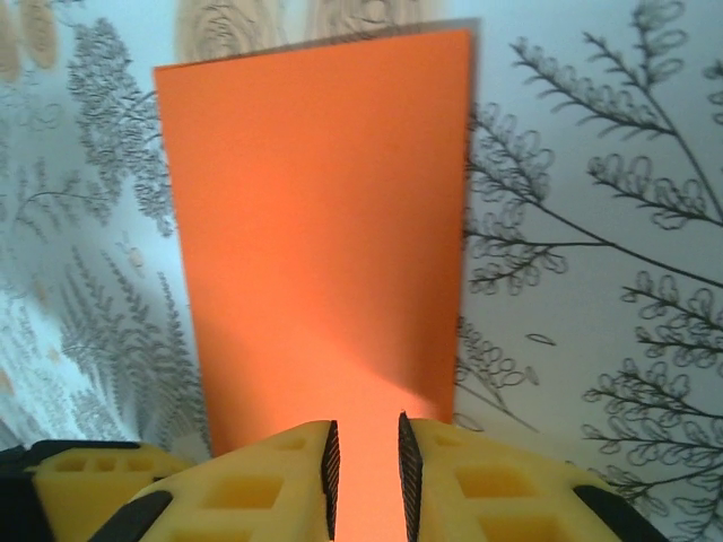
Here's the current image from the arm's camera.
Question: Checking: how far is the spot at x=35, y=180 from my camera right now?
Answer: roughly 20.1 cm

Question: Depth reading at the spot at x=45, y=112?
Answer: roughly 17.5 cm

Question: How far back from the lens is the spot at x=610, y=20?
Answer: roughly 6.1 cm

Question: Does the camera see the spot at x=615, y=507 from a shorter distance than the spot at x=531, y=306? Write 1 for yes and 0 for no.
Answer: 1

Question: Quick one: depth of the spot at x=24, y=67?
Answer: roughly 17.5 cm

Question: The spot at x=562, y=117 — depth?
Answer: roughly 6.8 cm

